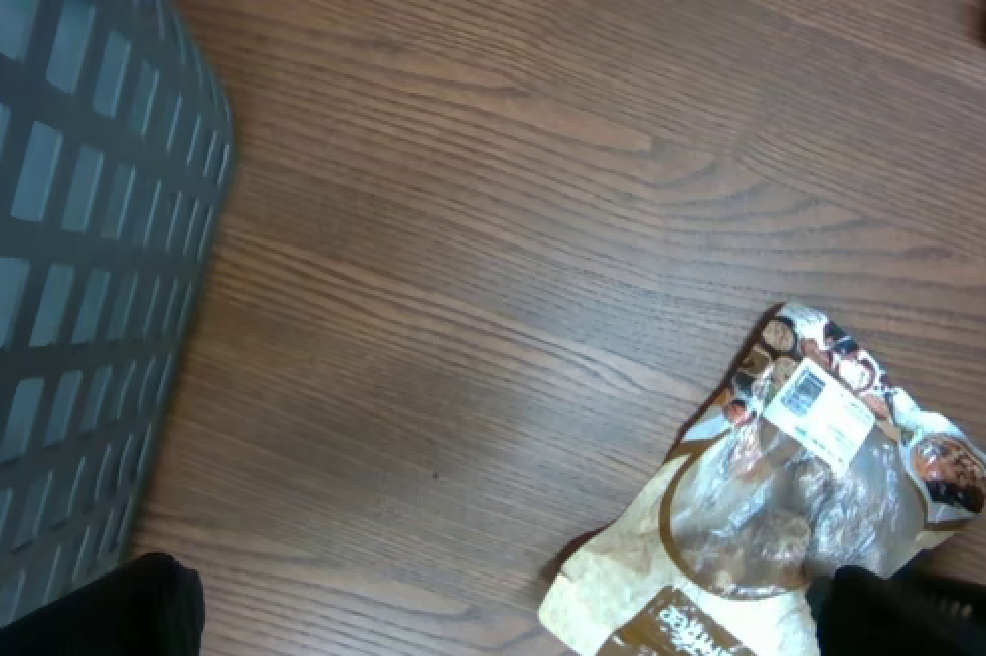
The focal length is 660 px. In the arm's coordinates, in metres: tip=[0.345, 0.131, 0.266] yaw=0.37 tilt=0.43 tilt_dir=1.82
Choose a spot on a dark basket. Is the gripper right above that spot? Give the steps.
Dark basket: pixel (1, 264)
Where the gripper would land: (475, 408)
Gap right in the image ≈ -0.132 m
Gap up in the image ≈ 0.056 m
Image right, in the arm's axes = (cos(yaw), sin(yaw)) = (cos(0.37), sin(0.37)) = (0.932, 0.362)
Image up, in the arm's axes = (-sin(yaw), cos(yaw)) = (-0.362, 0.932)
Move = gap right × image right + gap up × image up = -0.132 × (0.932, 0.362) + 0.056 × (-0.362, 0.932) = (-0.143, 0.004) m
Goal = tip + move = (0.345, 0.131) + (-0.143, 0.004) = (0.202, 0.135) m
Distance to move = √((-0.143)² + 0.004²) = 0.143 m
Lined up (within 0.02 m)? 0.143 ≥ 0.02, so no
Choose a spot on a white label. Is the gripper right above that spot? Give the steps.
White label: pixel (805, 405)
Where the gripper would land: (475, 408)
Gap right in the image ≈ 0.176 m
Gap up in the image ≈ 0.006 m
Image right, in the arm's axes = (cos(yaw), sin(yaw)) = (cos(0.37), sin(0.37)) = (0.932, 0.362)
Image up, in the arm's axes = (-sin(yaw), cos(yaw)) = (-0.362, 0.932)
Move = gap right × image right + gap up × image up = 0.176 × (0.932, 0.362) + 0.006 × (-0.362, 0.932) = (0.162, 0.069) m
Goal = tip + move = (0.345, 0.131) + (0.162, 0.069) = (0.507, 0.200) m
Distance to move = √(0.162² + 0.069²) = 0.176 m
Lined up (within 0.02 m)? 0.176 ≥ 0.02, so no
